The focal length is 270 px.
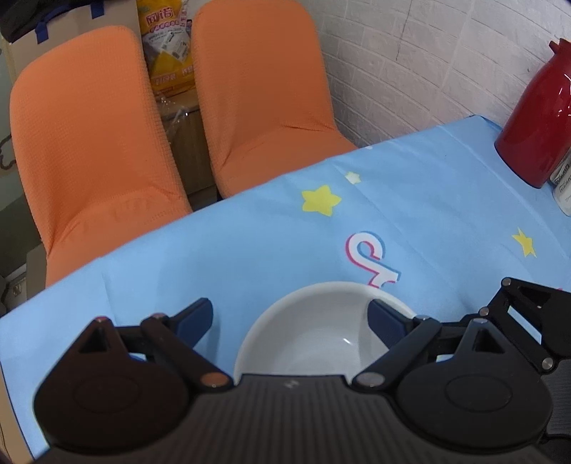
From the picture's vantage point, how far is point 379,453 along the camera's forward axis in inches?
1.43

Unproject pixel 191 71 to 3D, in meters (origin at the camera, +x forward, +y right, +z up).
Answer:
(0.725, -0.349, 0.564)

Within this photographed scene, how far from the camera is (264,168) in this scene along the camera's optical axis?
0.612 m

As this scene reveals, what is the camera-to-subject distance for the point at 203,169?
857mm

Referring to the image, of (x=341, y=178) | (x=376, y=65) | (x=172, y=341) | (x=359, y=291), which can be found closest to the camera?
(x=172, y=341)

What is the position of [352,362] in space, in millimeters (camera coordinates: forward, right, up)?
(161, 38, -84)

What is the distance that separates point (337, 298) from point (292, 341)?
0.037 meters

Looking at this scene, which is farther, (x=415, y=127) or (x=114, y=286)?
(x=415, y=127)

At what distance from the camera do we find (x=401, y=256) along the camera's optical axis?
0.217 m

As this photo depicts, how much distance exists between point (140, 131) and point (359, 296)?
508 mm

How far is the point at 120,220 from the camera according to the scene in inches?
18.93

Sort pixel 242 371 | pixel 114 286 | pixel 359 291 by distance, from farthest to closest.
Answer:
pixel 114 286 > pixel 359 291 > pixel 242 371

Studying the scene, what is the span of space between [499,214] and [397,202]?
0.163 metres

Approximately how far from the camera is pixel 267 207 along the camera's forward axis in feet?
0.757

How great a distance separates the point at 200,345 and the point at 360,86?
2.711 feet

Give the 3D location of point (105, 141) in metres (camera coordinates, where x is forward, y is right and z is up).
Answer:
(0.406, -0.377, 0.191)

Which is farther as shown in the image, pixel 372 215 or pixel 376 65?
pixel 376 65

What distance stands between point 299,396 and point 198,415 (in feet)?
0.078

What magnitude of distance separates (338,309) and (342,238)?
82 millimetres

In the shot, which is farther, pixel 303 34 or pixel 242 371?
pixel 303 34

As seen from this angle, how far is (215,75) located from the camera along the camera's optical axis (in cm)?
49.1

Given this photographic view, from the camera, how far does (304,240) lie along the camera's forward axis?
216mm

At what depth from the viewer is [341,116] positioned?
2.825 ft
